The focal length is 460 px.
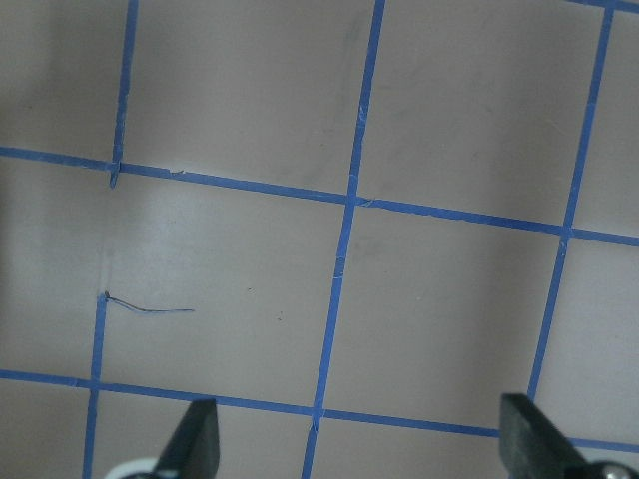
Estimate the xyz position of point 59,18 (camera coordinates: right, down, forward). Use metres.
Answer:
(-0.262, -0.221, 0.460)

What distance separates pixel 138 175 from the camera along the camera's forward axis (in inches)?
19.02

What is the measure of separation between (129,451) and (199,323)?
0.17 meters

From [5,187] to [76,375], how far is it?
21.4cm

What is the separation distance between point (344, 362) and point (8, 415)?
378mm

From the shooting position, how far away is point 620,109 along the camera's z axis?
1.614ft

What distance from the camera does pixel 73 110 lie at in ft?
1.55

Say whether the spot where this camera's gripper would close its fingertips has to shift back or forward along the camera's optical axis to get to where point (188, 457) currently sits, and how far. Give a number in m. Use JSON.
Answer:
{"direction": "back", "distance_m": 0.046}

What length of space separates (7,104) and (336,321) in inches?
16.09

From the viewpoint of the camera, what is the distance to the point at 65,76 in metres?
0.47

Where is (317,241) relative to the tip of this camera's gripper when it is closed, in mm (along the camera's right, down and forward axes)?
(-17, -55, 339)

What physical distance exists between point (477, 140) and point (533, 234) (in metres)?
0.12

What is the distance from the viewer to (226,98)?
0.48 metres

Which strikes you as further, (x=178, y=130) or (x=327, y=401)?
(x=327, y=401)

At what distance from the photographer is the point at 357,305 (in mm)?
510

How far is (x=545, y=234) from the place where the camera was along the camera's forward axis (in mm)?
507

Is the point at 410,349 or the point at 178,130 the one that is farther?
the point at 410,349

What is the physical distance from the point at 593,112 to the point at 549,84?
5.7cm

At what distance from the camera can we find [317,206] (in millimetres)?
494

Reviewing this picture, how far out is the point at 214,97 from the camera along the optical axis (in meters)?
0.48

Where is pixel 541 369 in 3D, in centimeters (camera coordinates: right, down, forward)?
(25.0, 14.8, 52.7)

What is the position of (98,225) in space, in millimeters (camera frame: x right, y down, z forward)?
(-235, -15, 488)

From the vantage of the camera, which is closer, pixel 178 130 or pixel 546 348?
pixel 178 130

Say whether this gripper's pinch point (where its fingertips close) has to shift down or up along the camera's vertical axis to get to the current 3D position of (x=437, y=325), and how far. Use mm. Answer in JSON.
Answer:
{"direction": "down", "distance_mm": 38}

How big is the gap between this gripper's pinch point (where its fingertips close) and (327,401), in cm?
38.4
